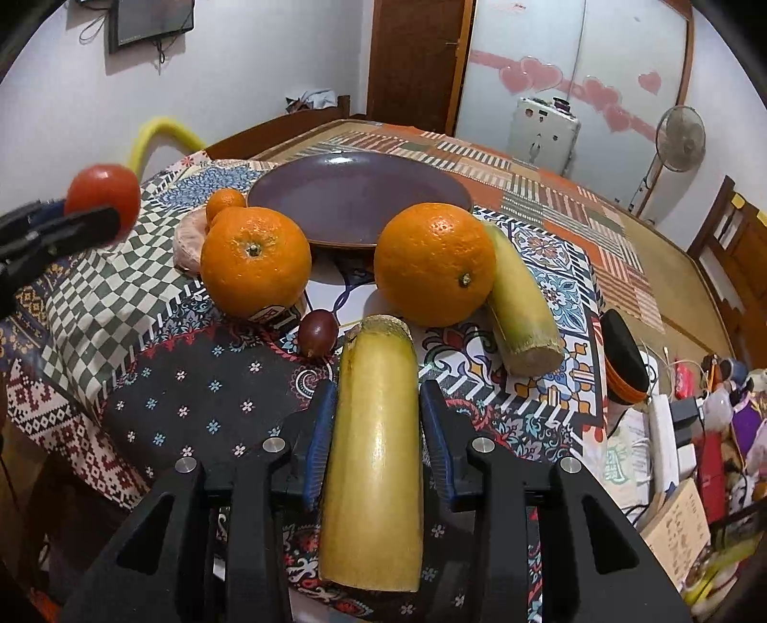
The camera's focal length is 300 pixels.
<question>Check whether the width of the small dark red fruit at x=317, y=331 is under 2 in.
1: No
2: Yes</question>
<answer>2</answer>
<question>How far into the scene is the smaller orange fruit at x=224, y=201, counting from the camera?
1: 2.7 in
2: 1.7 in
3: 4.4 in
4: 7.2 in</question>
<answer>4</answer>
